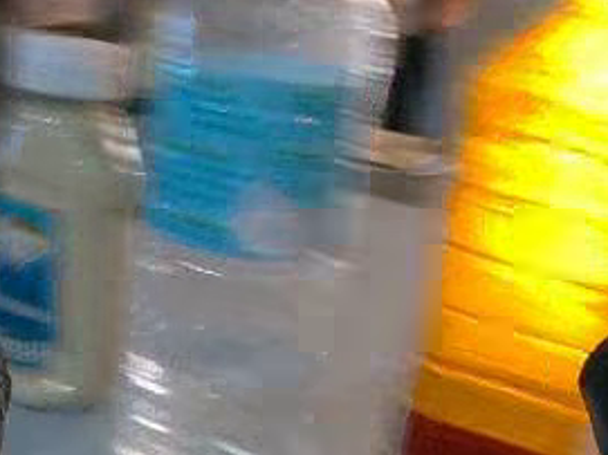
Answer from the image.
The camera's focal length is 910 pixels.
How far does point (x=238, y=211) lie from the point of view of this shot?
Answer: 0.247 m
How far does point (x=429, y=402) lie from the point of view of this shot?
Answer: 0.241 m
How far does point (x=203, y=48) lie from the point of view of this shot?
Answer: 0.237 m
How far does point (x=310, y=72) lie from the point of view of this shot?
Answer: 0.241 m
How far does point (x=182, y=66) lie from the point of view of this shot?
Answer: 0.239 m
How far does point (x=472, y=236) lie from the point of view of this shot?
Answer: 0.231 m
